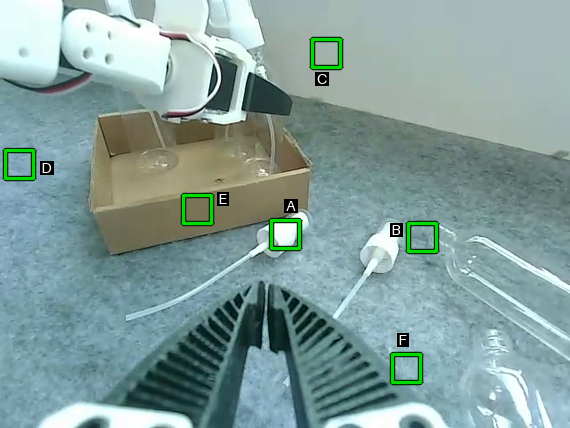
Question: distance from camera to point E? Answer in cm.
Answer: The depth is 28.4 cm.

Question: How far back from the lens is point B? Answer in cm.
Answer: Maybe 30.6 cm.

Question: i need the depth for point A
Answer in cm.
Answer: 28.1 cm or so.

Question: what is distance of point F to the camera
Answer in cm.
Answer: 22.3 cm from the camera.

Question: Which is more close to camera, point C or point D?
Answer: Point D is nearer.

